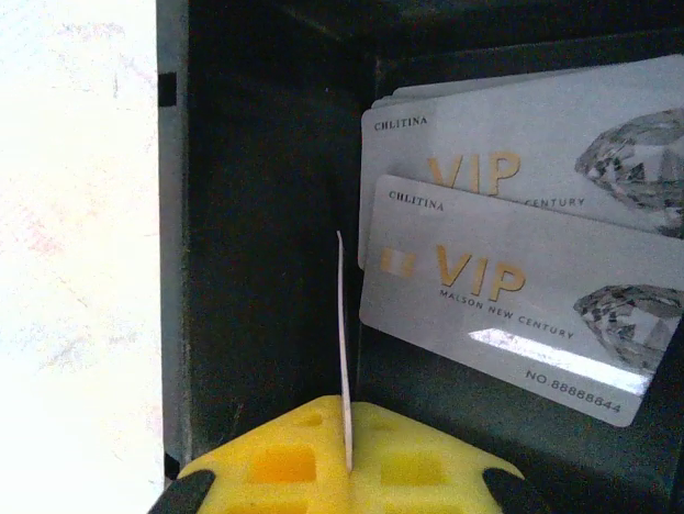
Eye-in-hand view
Question: i need the depth for the spot at pixel (567, 349)
(Unit: centimetres)
Answer: 11.9

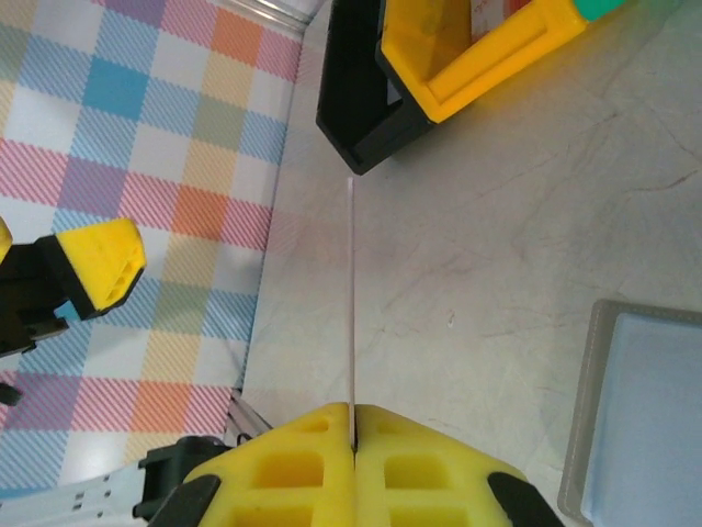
Question: i need the depth for the spot at pixel (216, 134)
(Unit: centimetres)
Answer: 80.3

